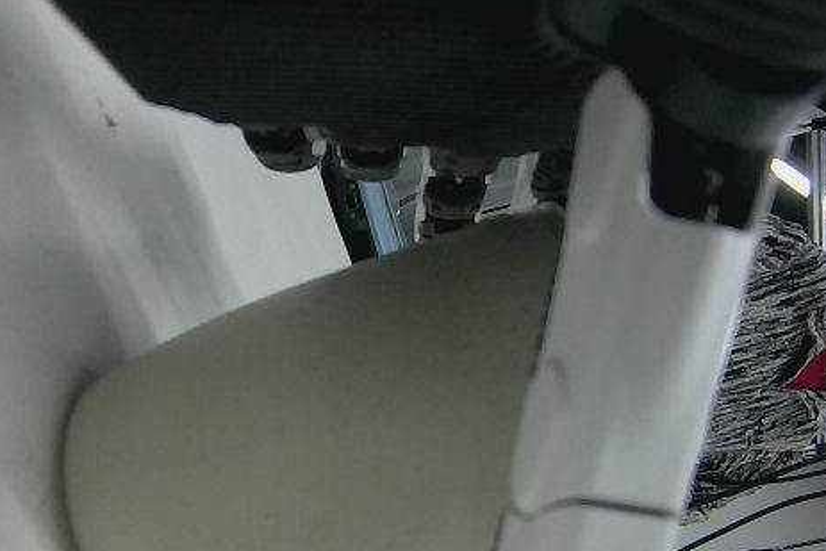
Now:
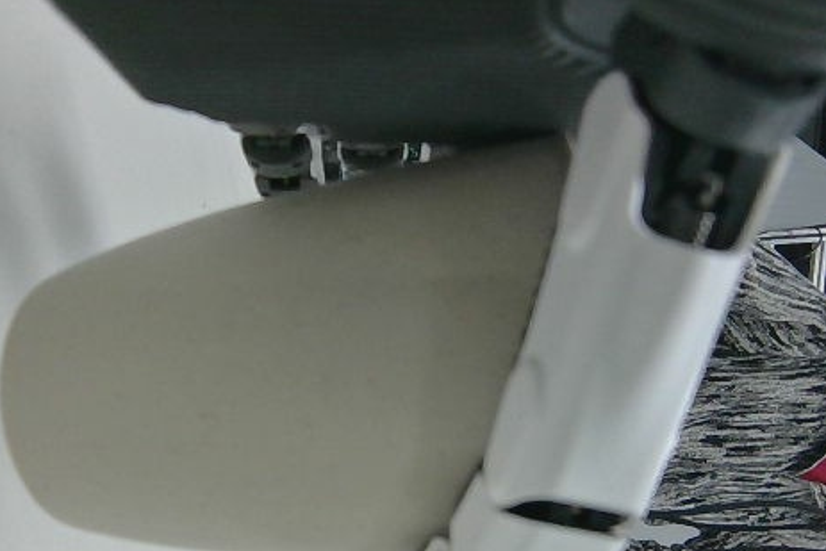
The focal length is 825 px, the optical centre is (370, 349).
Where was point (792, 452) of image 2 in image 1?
[775, 365]
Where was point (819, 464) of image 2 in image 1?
[802, 372]
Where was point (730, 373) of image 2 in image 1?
hidden
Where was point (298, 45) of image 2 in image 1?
on the gripper
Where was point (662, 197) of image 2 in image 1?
on the gripper
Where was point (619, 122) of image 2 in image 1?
on the gripper
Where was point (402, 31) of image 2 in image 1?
on the gripper
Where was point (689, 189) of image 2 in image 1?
on the gripper
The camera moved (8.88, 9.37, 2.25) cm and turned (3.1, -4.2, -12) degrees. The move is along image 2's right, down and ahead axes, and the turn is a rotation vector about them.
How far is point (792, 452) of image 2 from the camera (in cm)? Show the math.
Same point in image 1: (775, 365)
Lens distortion: small
Corrected for the turn = (775, 365) rotated by (-3.1, 4.2, 12) degrees = (837, 505)
Shift in y = 505 - 452 = 53 px
Pixels from centre = 505 - 349 = 156 px
Depth = (focal length * move down - pixels from centre * move ahead) / shift = (825 * 9.37 - 156 * 2.25) / 53 = (7730.25 - 351) / 53 = 7379.25 / 53 = 139.2 cm
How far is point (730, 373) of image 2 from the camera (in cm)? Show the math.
Same point in image 1: hidden, so can't triangulate
Depth by eye ~ 139.4 cm
